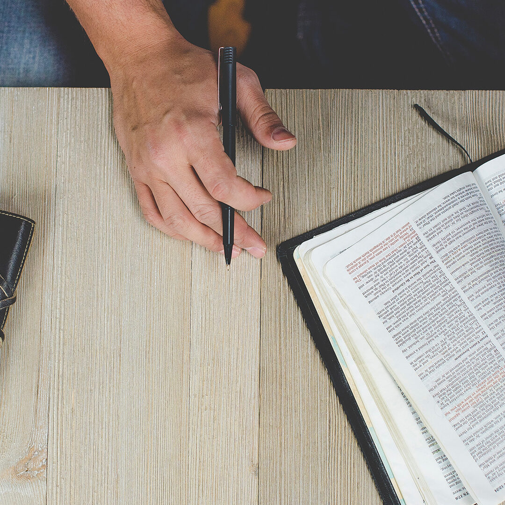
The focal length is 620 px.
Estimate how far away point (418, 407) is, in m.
0.399
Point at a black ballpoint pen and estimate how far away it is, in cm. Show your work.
Location: (228, 130)
Edge pixels: (227, 46), (228, 268)
Size in the image = √((228 - 227)² + (268 - 46)²) = 222 px
Real size ≈ 13.8 cm
Distance from the camera = focal length · real size / size in the image = 620 · 13.8 / 222 = 38.5 cm
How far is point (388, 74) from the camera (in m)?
0.488
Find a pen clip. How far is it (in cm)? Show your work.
Location: (219, 77)
Edge pixels: (219, 109), (220, 47)
Size in the image = √((220 - 219)² + (109 - 47)²) = 62 px
Real size ≈ 3.9 cm
Distance from the camera = focal length · real size / size in the image = 620 · 3.9 / 62 = 39.0 cm
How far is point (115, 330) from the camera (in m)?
0.418
